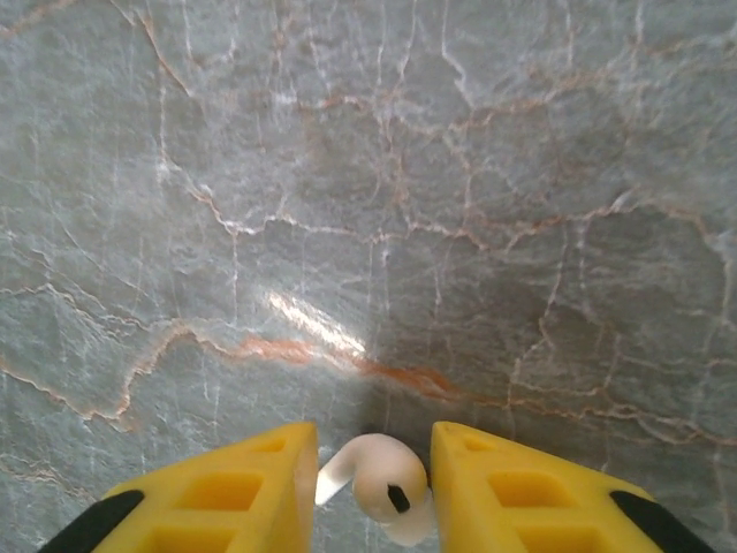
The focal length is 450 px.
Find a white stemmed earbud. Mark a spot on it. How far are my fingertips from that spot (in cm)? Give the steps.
Where the fingertips would meet: at (374, 442), depth ≈ 9.3 cm
White stemmed earbud: at (386, 483), depth ≈ 8.7 cm
Forward = object depth − fingertip depth = 8.7 − 9.3 = -0.6 cm
Right of the fingertips ≈ 0.2 cm
Down from the fingertips ≈ 0.6 cm
Distance = √(forward² + right² + down²) = √((-0.6)² + 0.2² + 0.6²) = 0.9 cm
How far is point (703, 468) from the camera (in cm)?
7.6
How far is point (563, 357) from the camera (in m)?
0.082
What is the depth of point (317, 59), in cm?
9.2
